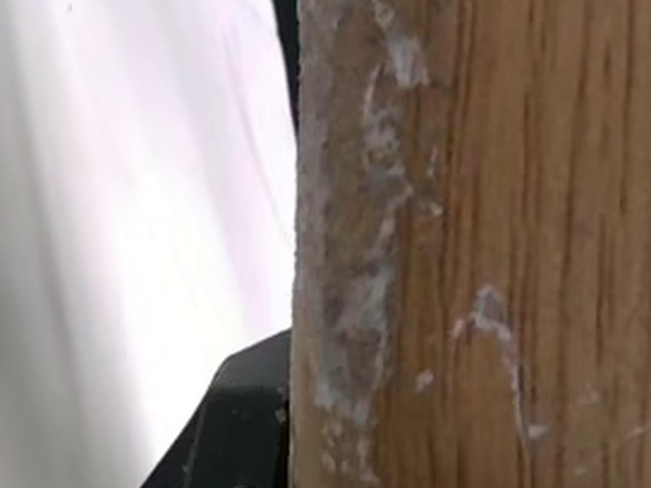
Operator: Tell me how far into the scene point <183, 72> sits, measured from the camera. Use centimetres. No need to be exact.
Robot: Around 43 centimetres.
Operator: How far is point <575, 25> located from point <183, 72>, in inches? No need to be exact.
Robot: Around 15 inches.
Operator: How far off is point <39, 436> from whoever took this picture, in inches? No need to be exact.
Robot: Around 9 inches.
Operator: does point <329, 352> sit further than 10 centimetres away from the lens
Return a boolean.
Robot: False
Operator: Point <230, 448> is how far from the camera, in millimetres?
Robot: Around 72 millimetres.
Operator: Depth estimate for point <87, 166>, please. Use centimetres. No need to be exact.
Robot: Around 29 centimetres.
